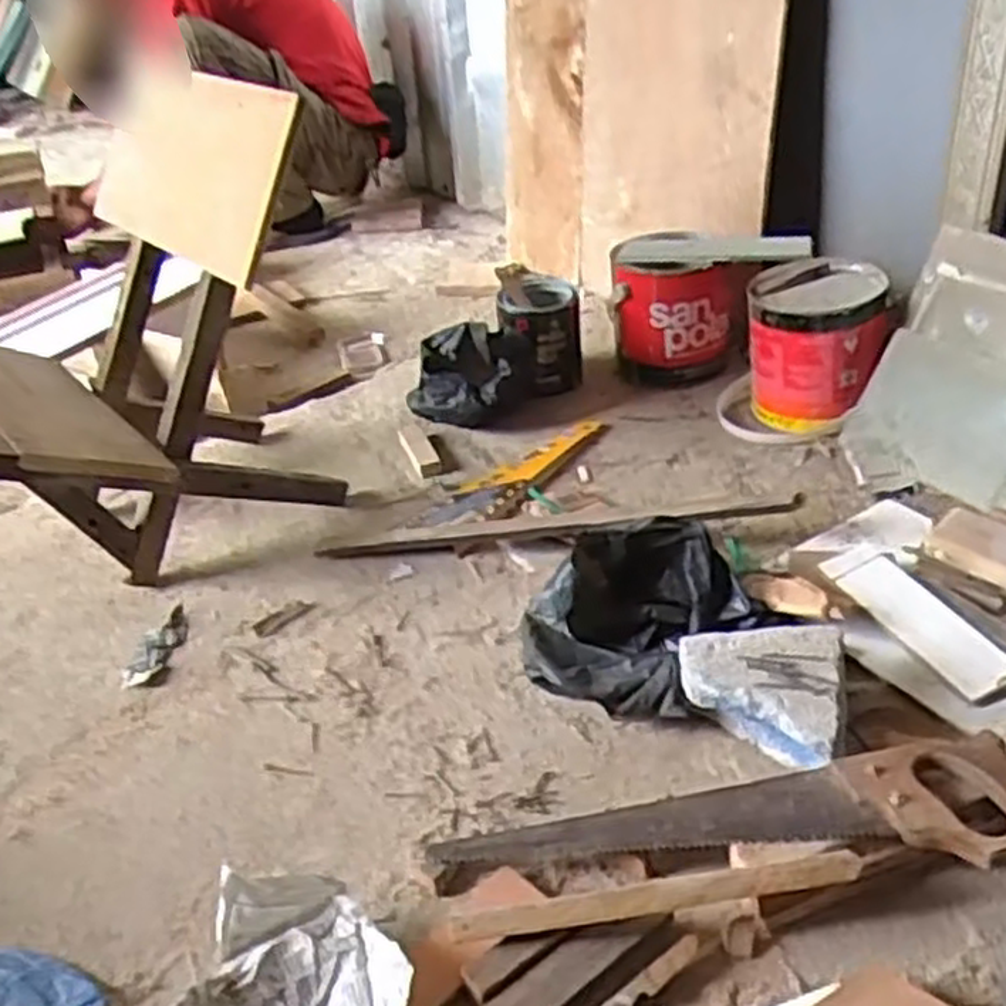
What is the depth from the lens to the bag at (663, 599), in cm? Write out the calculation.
Edges: (537, 686), (704, 526)
Actual size across the view ≈ 20.0 cm
Size in pixels = √((704 - 537)² + (686 - 526)²) = 231 px
Focal length ≈ 1020 px
Depth = focal length × actual size / size in pixels = 1020 × 20.0 / 231 = 88.3 cm
